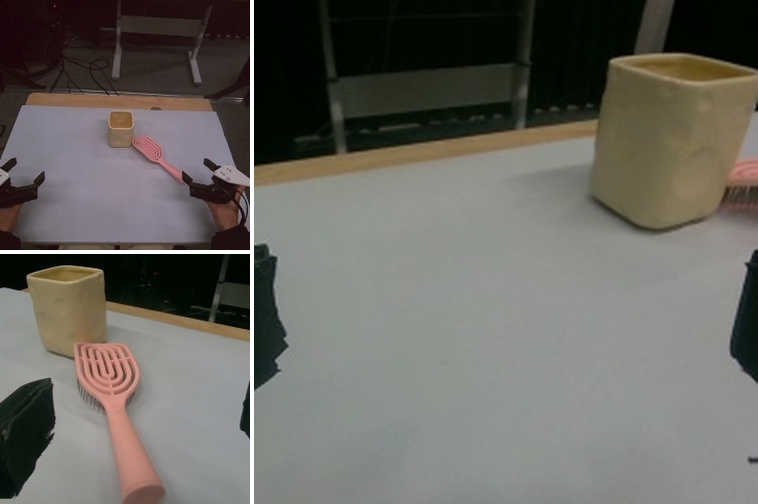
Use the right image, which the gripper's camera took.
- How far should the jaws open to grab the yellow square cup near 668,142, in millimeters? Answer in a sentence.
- In reality, the yellow square cup near 668,142 is 101 millimeters wide.
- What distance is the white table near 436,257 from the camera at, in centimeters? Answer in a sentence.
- Relative to the camera, the white table near 436,257 sits at a depth of 31.7 centimeters.
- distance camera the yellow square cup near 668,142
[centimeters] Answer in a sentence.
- From the lens, the yellow square cup near 668,142 is about 30.6 centimeters away.
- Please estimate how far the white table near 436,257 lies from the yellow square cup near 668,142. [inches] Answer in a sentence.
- The distance separating the white table near 436,257 and the yellow square cup near 668,142 is roughly 6.8 inches.
